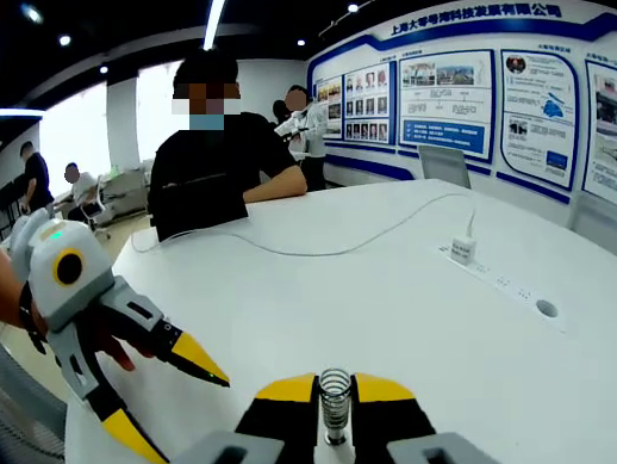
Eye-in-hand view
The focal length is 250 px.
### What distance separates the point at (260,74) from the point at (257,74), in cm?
~4.5 centimetres

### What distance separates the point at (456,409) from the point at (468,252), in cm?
~25.6 centimetres

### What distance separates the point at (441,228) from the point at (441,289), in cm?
~23.6 centimetres

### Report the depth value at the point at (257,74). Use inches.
159.0 inches or so.

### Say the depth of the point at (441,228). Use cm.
48.4 centimetres.

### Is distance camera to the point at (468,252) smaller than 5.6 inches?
No

